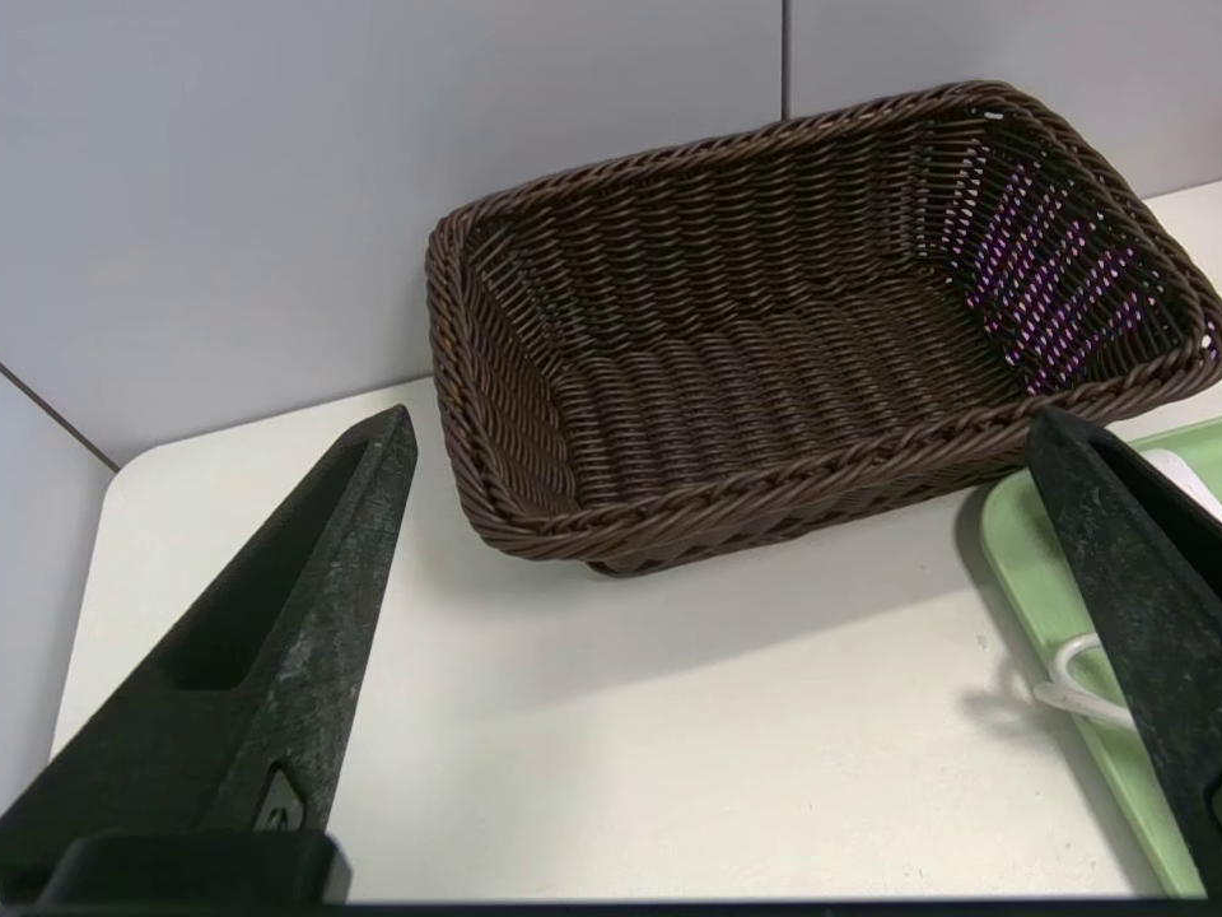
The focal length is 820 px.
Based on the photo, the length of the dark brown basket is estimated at 29.6 cm.
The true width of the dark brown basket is 19.0 cm.
